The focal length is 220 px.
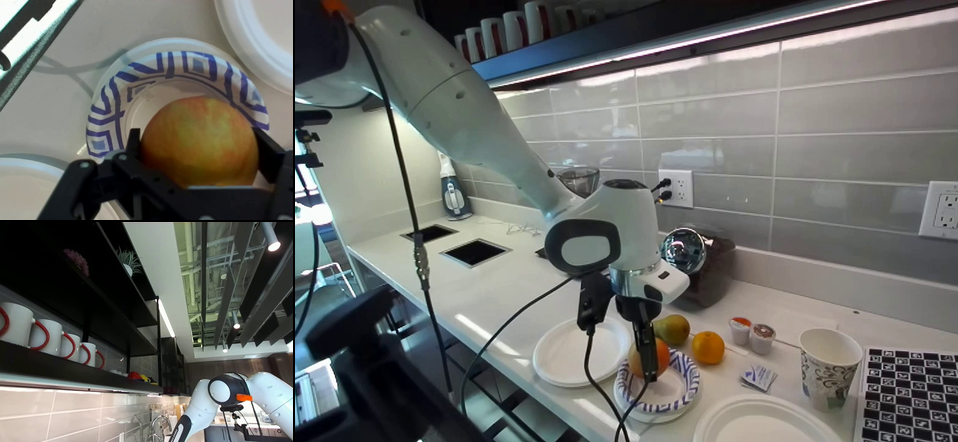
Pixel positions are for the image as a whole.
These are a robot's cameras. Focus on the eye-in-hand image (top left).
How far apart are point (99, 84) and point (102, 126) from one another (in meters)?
0.039

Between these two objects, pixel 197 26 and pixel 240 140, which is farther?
pixel 197 26

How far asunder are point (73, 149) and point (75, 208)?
0.512 feet

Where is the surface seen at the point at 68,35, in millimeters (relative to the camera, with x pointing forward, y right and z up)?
(194, -66, 64)

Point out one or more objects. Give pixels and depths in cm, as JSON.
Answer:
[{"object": "red-and-yellow apple", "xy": [201, 143], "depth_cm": 11.8}, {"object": "white paper bowl", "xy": [109, 119], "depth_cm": 19.6}]

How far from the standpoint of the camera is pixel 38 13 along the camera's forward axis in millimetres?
187

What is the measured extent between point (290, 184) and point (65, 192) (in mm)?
91

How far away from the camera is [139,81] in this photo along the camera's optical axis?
0.180 metres

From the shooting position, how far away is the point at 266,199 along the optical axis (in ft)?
0.286

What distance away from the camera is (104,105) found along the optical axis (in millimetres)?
183

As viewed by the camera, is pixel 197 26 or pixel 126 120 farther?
pixel 126 120

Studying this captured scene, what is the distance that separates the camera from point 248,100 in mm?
171

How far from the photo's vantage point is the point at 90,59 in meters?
0.200

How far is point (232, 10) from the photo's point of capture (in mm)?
169

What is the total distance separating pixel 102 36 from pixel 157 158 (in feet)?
0.392

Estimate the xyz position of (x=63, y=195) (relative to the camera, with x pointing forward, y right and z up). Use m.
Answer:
(0.091, -0.033, -0.035)

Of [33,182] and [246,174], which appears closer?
[246,174]

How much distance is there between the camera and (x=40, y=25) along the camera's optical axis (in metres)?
0.190
